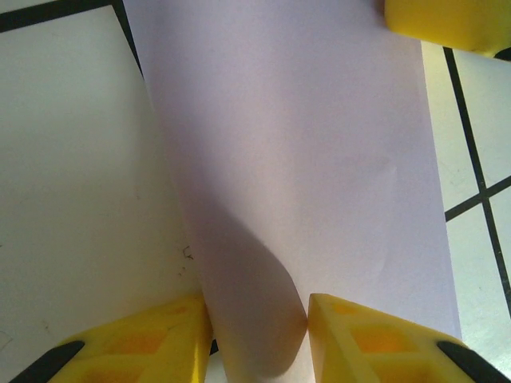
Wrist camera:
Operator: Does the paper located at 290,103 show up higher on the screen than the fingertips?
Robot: Yes.
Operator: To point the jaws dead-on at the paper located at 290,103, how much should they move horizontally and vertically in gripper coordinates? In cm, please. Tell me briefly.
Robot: You'd move 0.9cm right and 5.4cm up.
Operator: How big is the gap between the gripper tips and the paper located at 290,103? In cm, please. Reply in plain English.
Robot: Straight-line range from the fingertips to the paper located at 290,103: 6.2cm.
